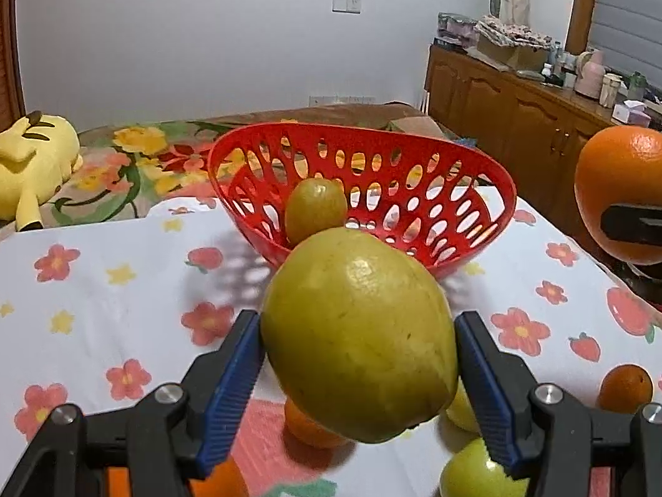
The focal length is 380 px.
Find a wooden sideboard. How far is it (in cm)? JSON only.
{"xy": [536, 128], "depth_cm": 157.3}
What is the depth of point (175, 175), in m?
0.997
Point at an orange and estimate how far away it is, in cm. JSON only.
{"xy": [626, 165], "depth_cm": 16.1}
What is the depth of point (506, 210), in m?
0.274
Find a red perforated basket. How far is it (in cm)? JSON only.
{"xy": [412, 193], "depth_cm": 39.3}
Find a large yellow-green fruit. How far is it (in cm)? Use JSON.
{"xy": [356, 320], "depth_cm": 9.7}
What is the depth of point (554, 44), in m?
1.682
